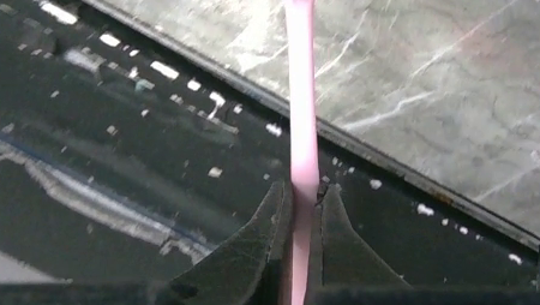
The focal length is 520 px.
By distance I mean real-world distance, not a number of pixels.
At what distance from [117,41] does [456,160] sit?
124 mm

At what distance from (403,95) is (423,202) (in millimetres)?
41

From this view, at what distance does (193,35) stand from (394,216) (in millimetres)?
95

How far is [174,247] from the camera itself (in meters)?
0.214

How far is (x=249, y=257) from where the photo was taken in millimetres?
91

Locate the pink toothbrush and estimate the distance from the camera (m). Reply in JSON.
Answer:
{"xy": [294, 58], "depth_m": 0.123}

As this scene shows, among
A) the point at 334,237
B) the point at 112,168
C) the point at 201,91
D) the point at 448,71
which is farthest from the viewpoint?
the point at 112,168

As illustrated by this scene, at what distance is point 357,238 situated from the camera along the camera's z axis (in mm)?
99

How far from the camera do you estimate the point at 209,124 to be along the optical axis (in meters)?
0.190

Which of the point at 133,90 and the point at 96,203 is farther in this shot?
the point at 96,203

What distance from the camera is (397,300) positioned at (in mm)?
32

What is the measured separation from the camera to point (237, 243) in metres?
0.100

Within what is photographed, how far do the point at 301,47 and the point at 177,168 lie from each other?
0.315 ft

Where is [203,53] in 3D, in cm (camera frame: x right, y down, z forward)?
(-2.2, -3.4, 17.9)

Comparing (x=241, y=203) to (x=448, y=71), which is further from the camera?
(x=241, y=203)

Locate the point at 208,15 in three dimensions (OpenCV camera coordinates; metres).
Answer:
(-0.020, -0.045, 0.172)

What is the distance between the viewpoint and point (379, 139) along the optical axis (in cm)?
17.7

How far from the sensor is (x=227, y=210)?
204 millimetres
